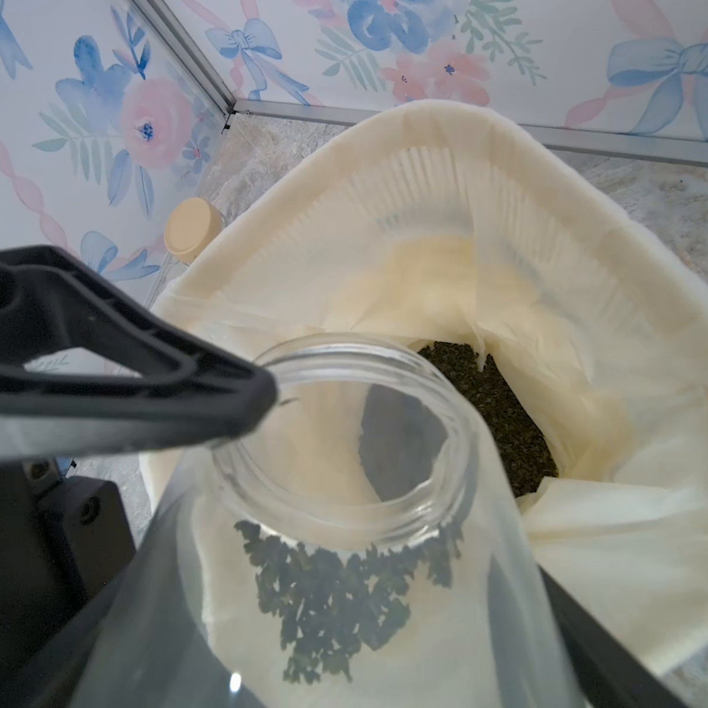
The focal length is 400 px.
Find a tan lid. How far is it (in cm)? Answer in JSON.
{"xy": [191, 231], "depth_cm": 52.4}
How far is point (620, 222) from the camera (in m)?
0.154
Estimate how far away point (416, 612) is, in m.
0.060
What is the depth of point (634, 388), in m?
0.188
